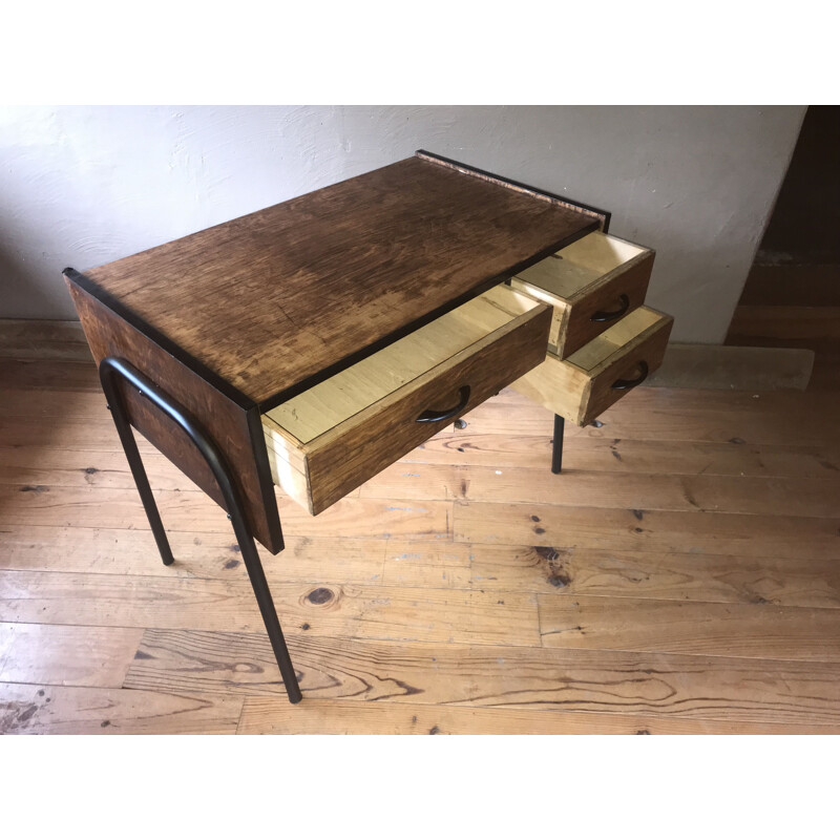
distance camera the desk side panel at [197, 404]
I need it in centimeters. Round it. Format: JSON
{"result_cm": 163}

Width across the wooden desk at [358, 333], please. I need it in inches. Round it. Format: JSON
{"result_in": 37}

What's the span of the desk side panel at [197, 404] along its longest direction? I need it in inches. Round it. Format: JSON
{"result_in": 21}

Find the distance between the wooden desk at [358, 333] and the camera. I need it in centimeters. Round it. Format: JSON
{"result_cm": 169}

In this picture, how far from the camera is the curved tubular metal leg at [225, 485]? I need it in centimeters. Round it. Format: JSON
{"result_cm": 165}

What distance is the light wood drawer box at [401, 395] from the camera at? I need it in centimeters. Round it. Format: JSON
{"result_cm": 165}

